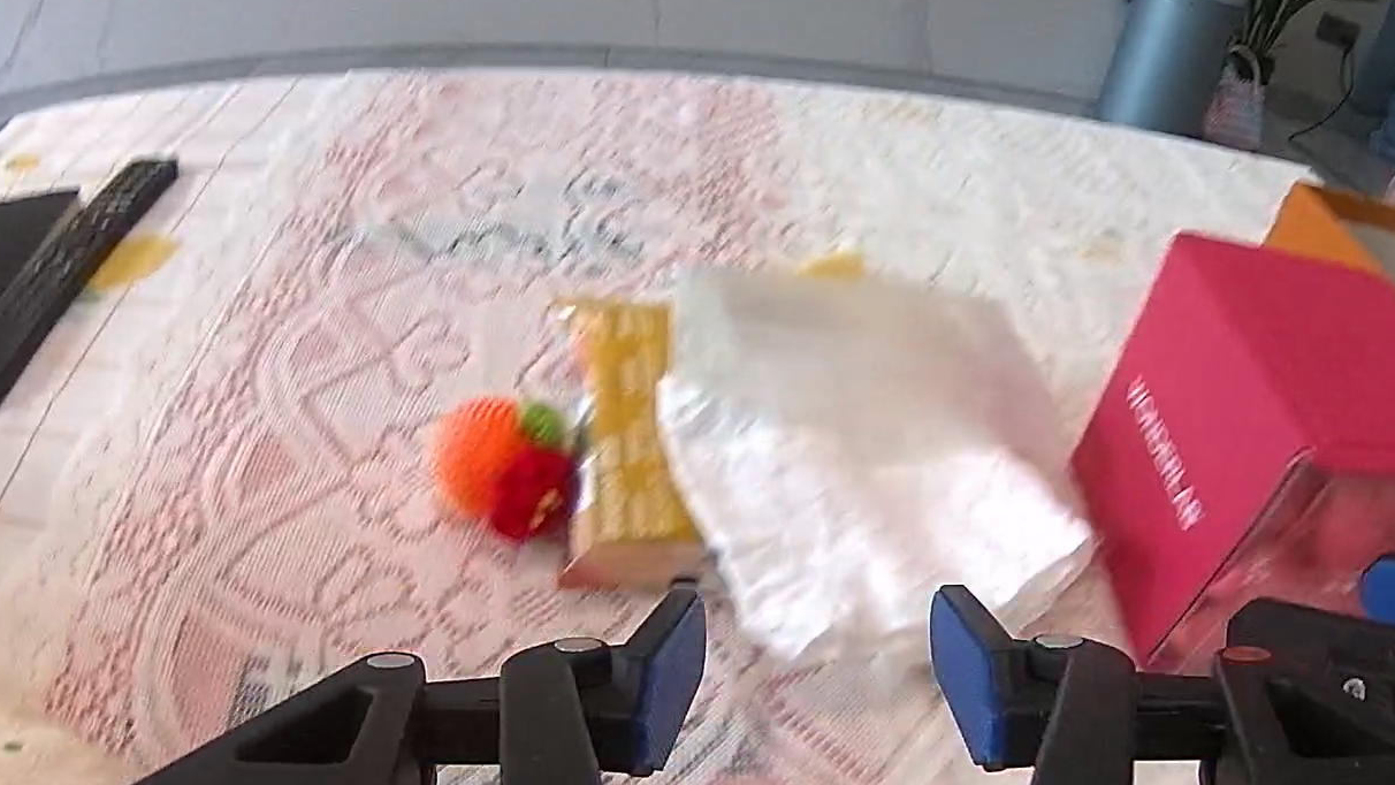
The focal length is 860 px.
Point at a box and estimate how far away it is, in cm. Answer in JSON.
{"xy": [1285, 431], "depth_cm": 21.5}
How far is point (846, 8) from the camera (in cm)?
159.8
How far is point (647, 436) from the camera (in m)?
0.27
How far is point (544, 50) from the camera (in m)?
1.55
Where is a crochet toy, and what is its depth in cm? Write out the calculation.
Position in the image: (498, 457)
Edge pixels: (494, 529), (508, 398)
Size in the image = √((508 − 494)² + (529 − 398)²) = 132 px
Actual size ≈ 4.3 cm
Depth = focal length × actual size / size in the image = 860 × 4.3 / 132 = 28.0 cm
